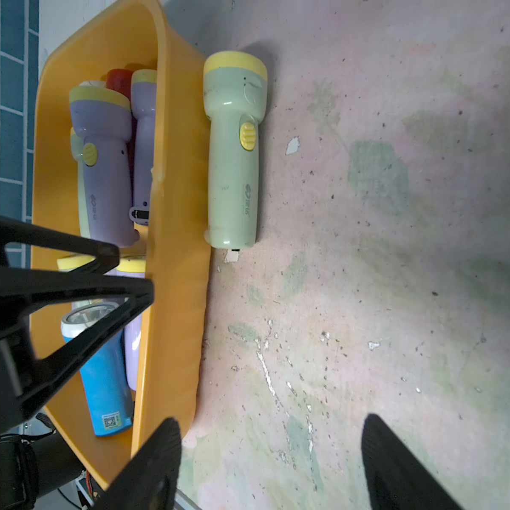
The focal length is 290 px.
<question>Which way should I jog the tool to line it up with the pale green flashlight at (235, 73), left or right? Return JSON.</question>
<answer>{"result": "left"}</answer>
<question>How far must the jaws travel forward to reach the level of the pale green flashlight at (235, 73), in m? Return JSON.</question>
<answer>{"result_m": 0.158}</answer>
